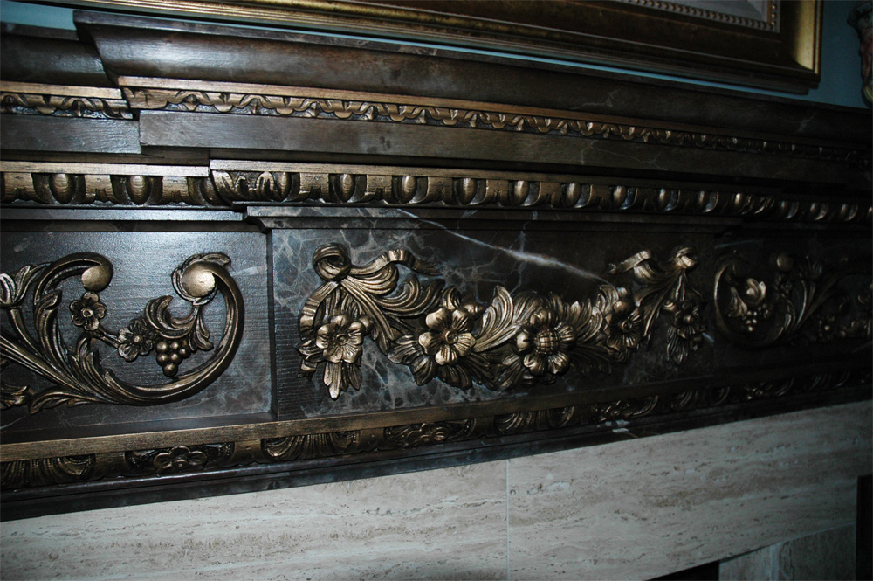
How broad is the carved flower blossom at (443, 345)?
=> About 0.098 meters
Estimate the camera's range to the small carved flower at (545, 343).
=> About 0.601 meters
Edge to edge, how wide is the small carved flower at (545, 343)?
=> About 0.070 meters
How far is the carved flower blossom at (443, 345) from where the picture was taken?
=> About 0.574 meters
